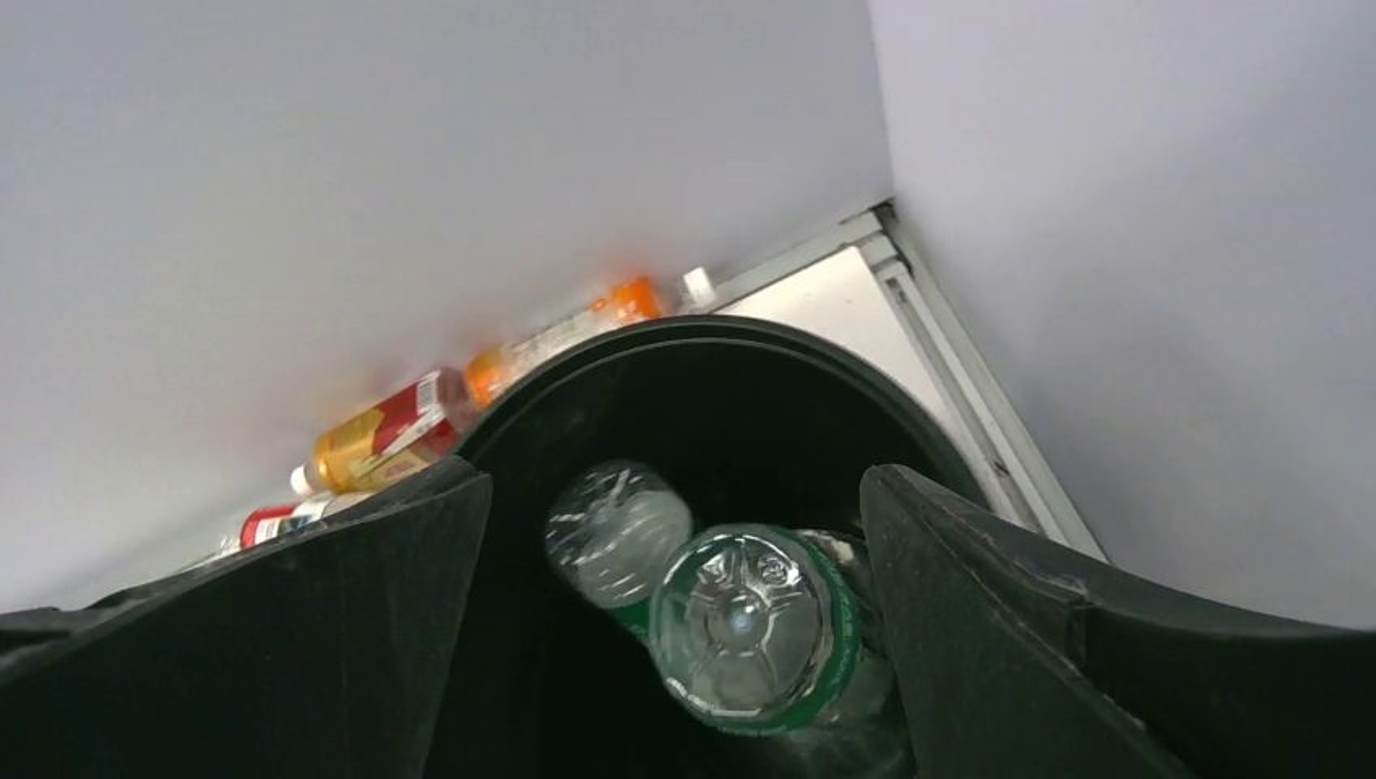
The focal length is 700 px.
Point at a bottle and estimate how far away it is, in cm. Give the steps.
Pixel: (619, 526)
Endpoints: (581, 595), (665, 482)
Size in pixels = √((665 − 581)² + (595 − 482)²) = 141 px
Real size ≈ 6.3 cm
Depth = focal length × real size ÷ size in pixels = 700 × 6.3 ÷ 141 = 31.3 cm
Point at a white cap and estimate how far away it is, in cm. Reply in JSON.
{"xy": [302, 487], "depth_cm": 62.4}
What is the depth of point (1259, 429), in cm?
27.6
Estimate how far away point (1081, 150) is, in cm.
31.0
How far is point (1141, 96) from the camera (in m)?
0.260
